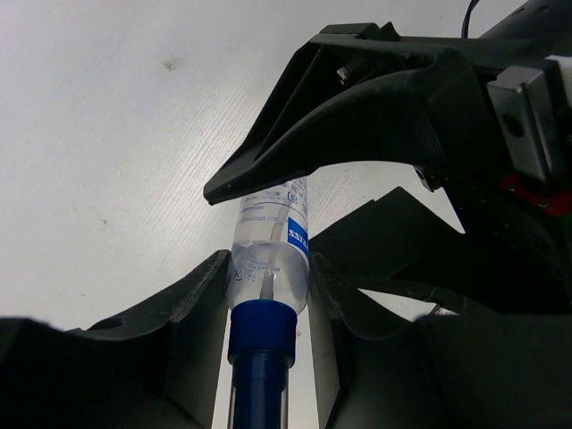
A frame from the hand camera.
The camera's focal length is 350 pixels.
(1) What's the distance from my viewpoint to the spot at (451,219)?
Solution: About 444 millimeters from the camera.
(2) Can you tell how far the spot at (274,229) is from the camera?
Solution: About 135 millimeters from the camera.
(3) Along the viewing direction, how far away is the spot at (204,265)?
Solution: 124 millimeters.
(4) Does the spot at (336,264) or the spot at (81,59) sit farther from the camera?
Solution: The spot at (81,59), I'd say.
